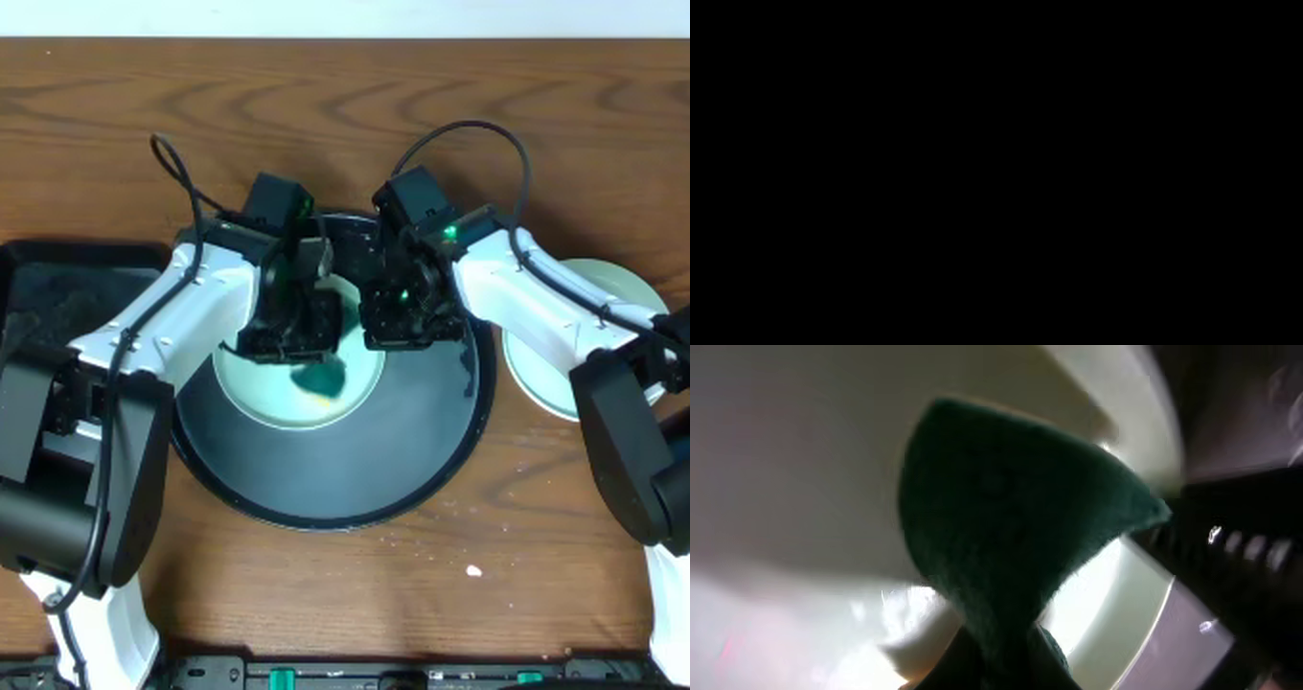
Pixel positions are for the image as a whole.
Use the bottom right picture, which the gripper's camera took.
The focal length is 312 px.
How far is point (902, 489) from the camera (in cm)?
8.8
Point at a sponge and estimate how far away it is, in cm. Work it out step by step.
Position in the image: (1006, 538)
Opposite edges: (918, 425), (1068, 576)
Span in the image = √((1068 - 918)² + (576 - 425)²) = 213 px
Physical span ≈ 5.6 cm
Distance = focal length · physical span / span in the image = 312 · 5.6 / 213 = 8.2 cm
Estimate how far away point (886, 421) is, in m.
0.083
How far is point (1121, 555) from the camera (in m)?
0.127
